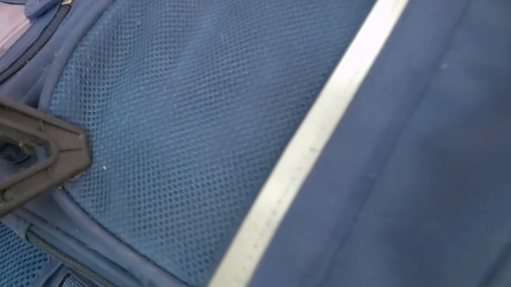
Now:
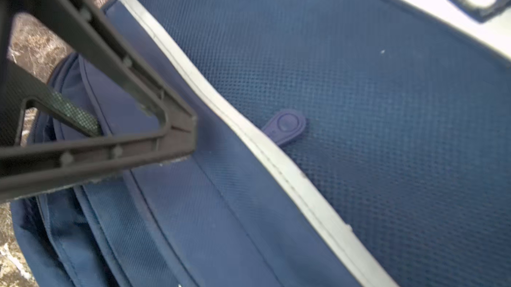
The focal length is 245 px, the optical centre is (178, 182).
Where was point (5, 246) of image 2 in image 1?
out of view
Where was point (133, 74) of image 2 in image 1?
moved
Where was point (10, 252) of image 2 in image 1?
out of view
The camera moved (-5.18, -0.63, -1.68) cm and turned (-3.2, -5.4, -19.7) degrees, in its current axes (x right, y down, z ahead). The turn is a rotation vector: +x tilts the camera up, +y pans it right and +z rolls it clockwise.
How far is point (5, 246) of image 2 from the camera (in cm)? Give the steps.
Match in image 1: out of view, so can't triangulate
Depth by eye ≈ 22.3 cm
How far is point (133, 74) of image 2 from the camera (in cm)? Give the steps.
Match in image 1: it moved, so can't triangulate
Depth by eye ≈ 7.9 cm
